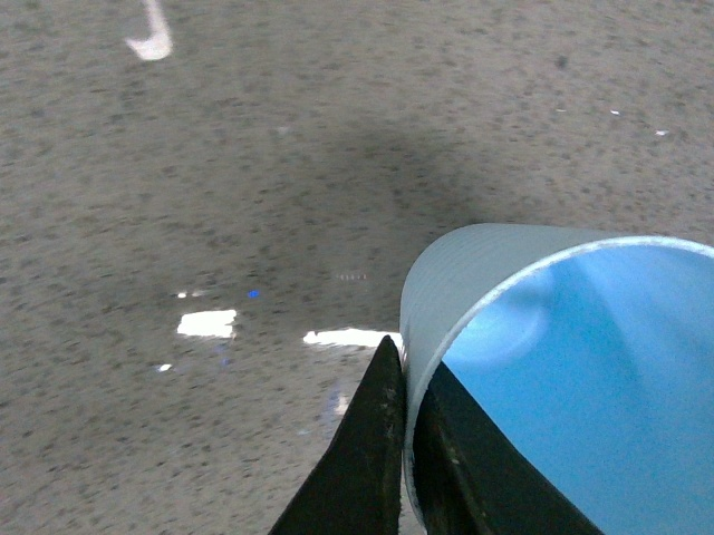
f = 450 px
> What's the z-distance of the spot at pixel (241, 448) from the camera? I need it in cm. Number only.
17.9
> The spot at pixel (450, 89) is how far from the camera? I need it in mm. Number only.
175
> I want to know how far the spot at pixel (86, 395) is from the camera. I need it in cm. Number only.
16.3
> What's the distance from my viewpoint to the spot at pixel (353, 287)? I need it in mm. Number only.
178
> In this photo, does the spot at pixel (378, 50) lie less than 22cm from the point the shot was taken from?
Yes
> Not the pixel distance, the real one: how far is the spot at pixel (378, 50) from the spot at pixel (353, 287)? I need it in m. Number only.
0.091
